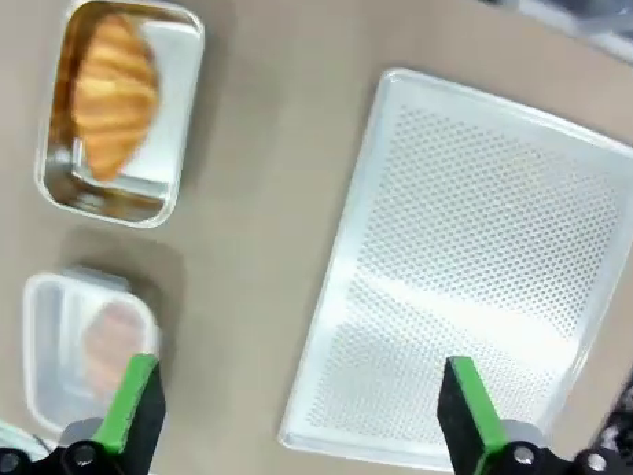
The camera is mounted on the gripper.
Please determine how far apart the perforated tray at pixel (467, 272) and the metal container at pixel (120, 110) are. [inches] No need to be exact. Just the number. 14
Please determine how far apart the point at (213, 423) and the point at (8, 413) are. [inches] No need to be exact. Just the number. 11
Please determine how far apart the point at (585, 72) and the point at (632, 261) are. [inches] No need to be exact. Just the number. 8
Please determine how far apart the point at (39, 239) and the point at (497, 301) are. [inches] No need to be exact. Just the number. 19
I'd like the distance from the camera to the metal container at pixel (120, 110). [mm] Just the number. 385
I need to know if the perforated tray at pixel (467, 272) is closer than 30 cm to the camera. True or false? False.
